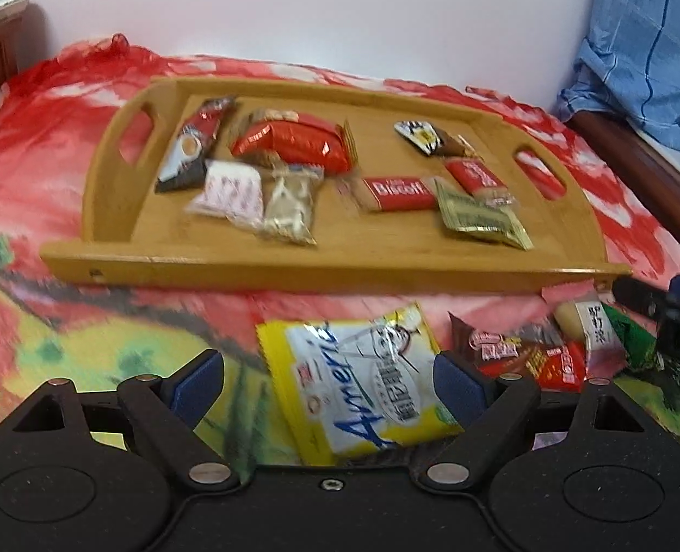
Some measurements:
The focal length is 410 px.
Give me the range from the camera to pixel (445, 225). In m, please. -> Roughly 0.265m from the viewpoint.
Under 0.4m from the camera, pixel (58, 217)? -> Yes.
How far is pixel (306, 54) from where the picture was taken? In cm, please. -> Approximately 57.1cm.
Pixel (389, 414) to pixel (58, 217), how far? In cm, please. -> Estimated: 23.6cm.
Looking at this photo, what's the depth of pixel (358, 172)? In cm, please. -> Estimated at 29.4cm.
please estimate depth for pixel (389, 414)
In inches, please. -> Close to 6.5in.
